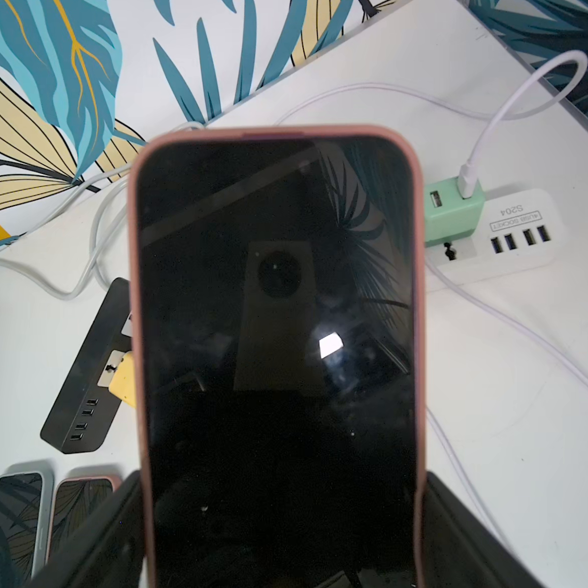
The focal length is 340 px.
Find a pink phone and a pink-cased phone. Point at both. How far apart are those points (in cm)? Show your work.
Pink phone: pixel (276, 220), depth ≈ 8.2 cm
Pink-cased phone: pixel (320, 132), depth ≈ 8.1 cm
Difference across the image ≈ 2.2 cm
Depth difference = 8.2 − 8.1 = 0.1 cm
Distance = √(difference across the image² + depth difference²) = √(2.2² + 0.1²) = 2.2 cm
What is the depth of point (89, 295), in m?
0.415
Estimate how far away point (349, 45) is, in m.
0.411
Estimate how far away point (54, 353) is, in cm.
40.3
